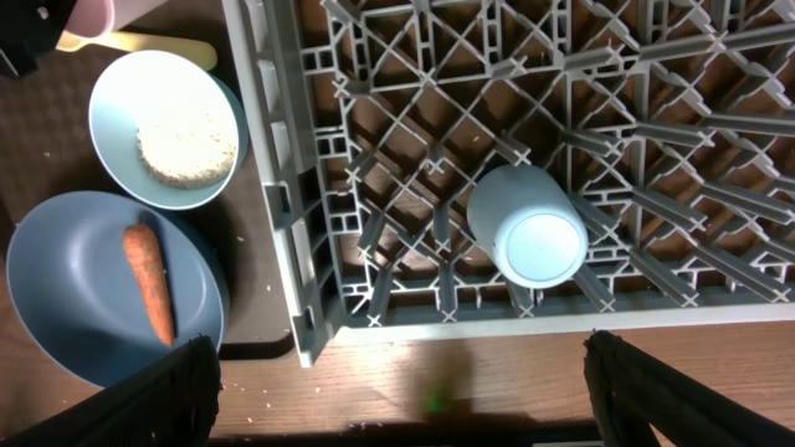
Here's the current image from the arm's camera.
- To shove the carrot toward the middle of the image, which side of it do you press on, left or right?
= left
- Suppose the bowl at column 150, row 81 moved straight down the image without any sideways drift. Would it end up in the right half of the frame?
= no
